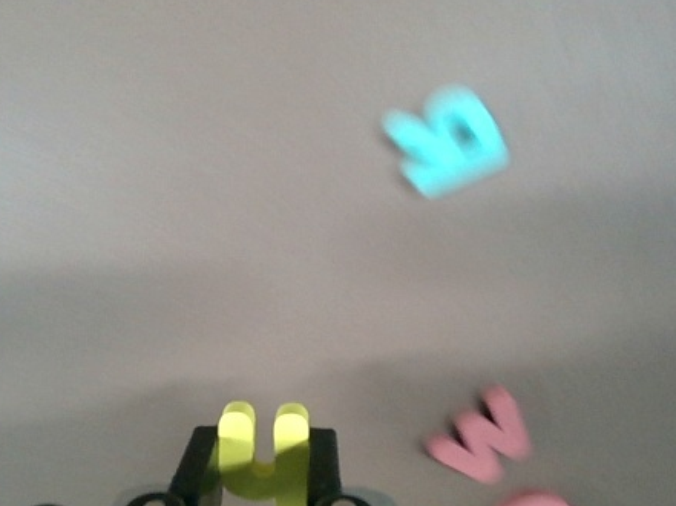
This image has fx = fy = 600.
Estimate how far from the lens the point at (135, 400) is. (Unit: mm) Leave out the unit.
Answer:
216
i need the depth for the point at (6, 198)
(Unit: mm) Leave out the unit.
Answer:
207
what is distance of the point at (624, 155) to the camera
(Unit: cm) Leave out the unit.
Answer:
22.0
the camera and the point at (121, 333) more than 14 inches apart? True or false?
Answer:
false
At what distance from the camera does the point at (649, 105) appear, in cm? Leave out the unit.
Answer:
21.9
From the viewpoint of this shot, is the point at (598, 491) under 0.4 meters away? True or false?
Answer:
true
